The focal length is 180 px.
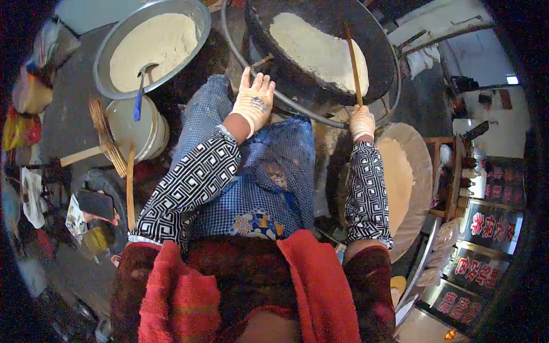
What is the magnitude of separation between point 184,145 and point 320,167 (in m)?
0.834

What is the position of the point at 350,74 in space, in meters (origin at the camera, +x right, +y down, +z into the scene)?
(0.260, -0.307, 0.460)

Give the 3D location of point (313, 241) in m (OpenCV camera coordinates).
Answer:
(0.069, 0.112, 0.252)

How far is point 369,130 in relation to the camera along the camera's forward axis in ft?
1.307

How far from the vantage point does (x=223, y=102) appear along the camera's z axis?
437 mm

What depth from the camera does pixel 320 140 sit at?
3.449ft

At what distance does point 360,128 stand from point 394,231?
884 millimetres

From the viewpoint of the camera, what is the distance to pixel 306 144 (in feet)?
1.762

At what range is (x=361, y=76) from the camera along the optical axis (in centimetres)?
44.0

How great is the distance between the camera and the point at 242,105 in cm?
36.9

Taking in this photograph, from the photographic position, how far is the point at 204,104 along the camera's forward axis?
0.407 meters

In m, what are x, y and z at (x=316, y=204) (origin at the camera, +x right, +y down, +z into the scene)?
(0.286, 0.209, 1.021)

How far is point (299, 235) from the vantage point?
256 millimetres

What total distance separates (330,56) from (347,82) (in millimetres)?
100

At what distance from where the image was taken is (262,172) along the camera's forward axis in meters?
0.471
